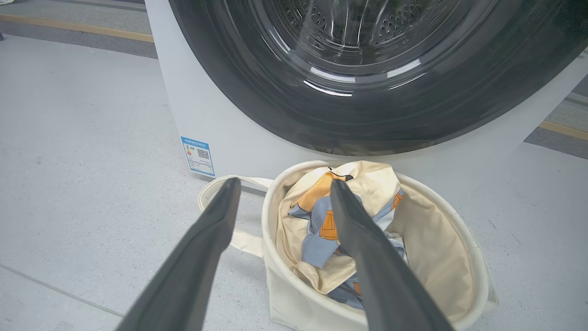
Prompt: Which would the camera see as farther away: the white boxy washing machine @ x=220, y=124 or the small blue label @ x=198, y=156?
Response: The small blue label

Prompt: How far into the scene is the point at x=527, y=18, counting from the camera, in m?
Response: About 0.212 metres

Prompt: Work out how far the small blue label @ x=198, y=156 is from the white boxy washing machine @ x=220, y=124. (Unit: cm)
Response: About 13.9 centimetres

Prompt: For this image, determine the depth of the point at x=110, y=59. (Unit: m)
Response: About 1.080 metres

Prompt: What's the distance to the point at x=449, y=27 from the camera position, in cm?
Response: About 26.1 centimetres

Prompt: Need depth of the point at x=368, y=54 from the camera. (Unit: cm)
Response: About 32.7 centimetres

